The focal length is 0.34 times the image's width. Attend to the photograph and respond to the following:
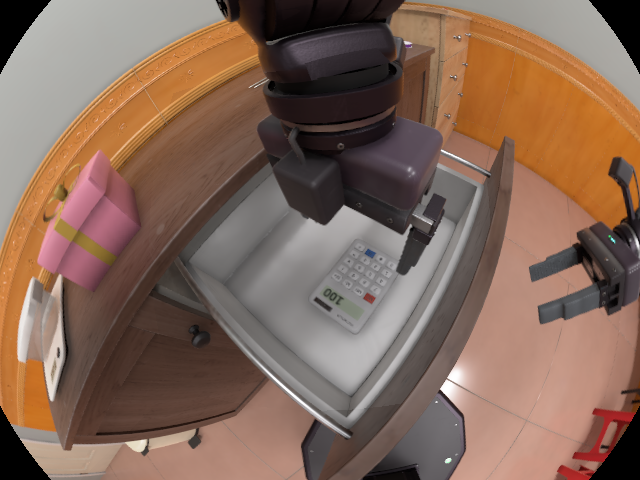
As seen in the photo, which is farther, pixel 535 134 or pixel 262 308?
pixel 535 134

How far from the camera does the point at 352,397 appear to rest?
10.26 inches

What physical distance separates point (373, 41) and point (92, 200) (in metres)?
0.282

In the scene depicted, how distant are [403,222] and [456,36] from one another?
3.346ft

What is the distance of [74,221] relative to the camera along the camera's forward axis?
127 mm

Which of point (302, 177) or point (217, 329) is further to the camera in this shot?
point (217, 329)

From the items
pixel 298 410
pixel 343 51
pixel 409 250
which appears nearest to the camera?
pixel 343 51

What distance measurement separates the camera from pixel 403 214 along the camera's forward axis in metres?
0.104

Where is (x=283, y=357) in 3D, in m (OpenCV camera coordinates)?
(-0.048, 0.154, 0.254)

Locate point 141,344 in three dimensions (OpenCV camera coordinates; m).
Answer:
(-0.245, 0.143, 0.202)

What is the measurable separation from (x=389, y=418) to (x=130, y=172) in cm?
56.3

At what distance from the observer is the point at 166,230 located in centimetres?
19.4

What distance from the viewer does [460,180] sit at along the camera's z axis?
0.299 meters

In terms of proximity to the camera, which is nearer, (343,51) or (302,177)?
(343,51)

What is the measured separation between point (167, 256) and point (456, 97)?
1526mm

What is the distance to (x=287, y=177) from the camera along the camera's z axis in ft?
0.346

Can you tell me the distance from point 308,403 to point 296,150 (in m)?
0.205

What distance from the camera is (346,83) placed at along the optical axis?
68 millimetres

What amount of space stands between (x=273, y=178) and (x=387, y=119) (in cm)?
32.3

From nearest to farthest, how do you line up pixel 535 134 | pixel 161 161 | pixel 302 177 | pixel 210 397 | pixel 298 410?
pixel 302 177
pixel 161 161
pixel 210 397
pixel 298 410
pixel 535 134

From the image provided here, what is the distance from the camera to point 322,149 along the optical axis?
0.309ft

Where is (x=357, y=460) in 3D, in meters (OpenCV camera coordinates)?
(0.025, 0.147, 0.090)

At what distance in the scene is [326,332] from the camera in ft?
1.076
